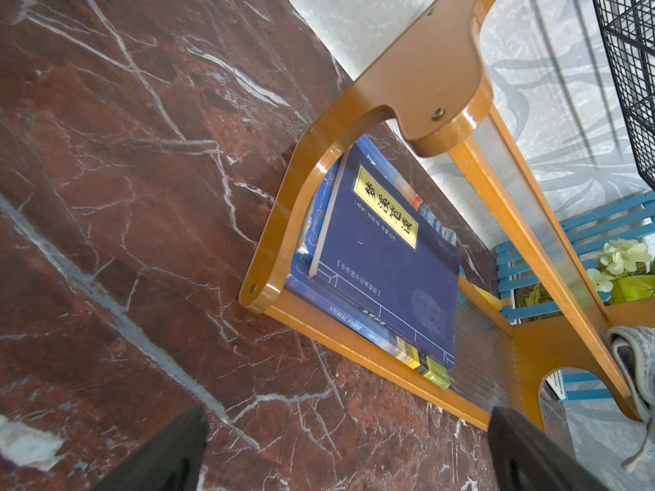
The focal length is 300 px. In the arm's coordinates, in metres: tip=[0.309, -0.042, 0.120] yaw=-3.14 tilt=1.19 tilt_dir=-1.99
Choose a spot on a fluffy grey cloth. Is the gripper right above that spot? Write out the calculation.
Fluffy grey cloth: pixel (644, 351)
Going straight down, the gripper lands at: (203, 433)
Gap right in the picture ≈ 0.404 m
Gap up in the picture ≈ 0.079 m
Picture right, in the arm's axes = (cos(yaw), sin(yaw)) = (cos(-3.14), sin(-3.14)) = (-1.000, -0.002)
Picture up, in the arm's axes = (-sin(yaw), cos(yaw)) = (0.002, -1.000)
Move = gap right * picture right + gap up * picture up = 0.404 * (-1.000, -0.002) + 0.079 * (0.002, -1.000) = (-0.404, -0.080) m
New position = tip + move = (0.309, -0.042) + (-0.404, -0.080) = (-0.095, -0.122) m
Length of the move = sqrt((-0.404)^2 + (-0.080)^2) = 0.412 m
Lined up (within 0.02 m)? 0.412 >= 0.02, so no
